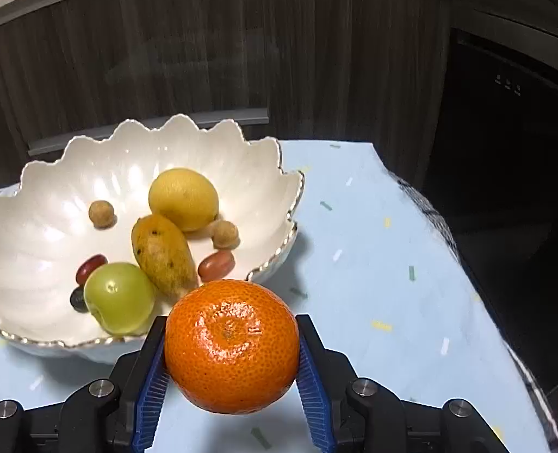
The camera sees the surface at (488, 340) at a depth of 20.1 centimetres.
Given the surface at (327, 426) and the surface at (273, 382), the farther one from the lens is the surface at (273, 382).
The distance between the lens and the surface at (98, 364) is 19.2 centimetres.
distance from the surface at (273, 382) to the surface at (194, 356) is roughly 2.4 centimetres
